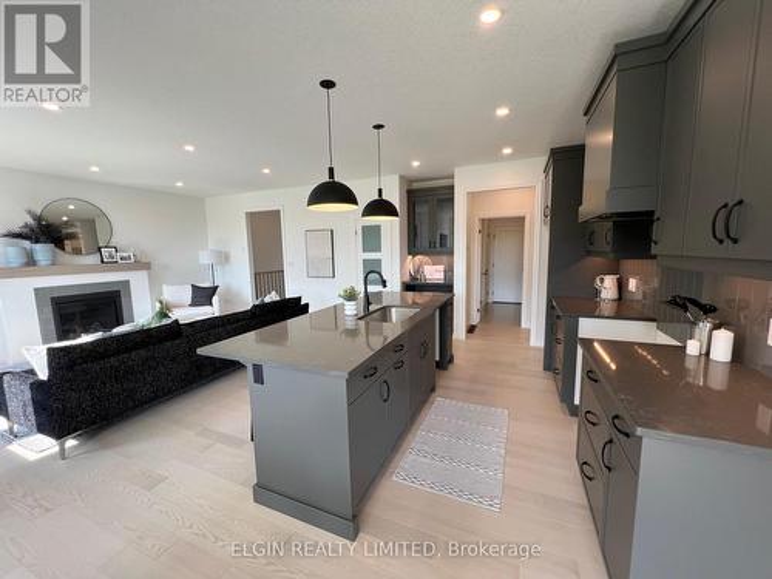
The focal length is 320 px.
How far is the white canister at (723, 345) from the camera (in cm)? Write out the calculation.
Edges: (722, 327), (722, 362)
Physical span: about 17.0 cm
Apparent span = 362 - 327 = 35 px
Distance from the camera = focal length * physical span / apparent span = 320 * 17.0 / 35 = 155.4 cm
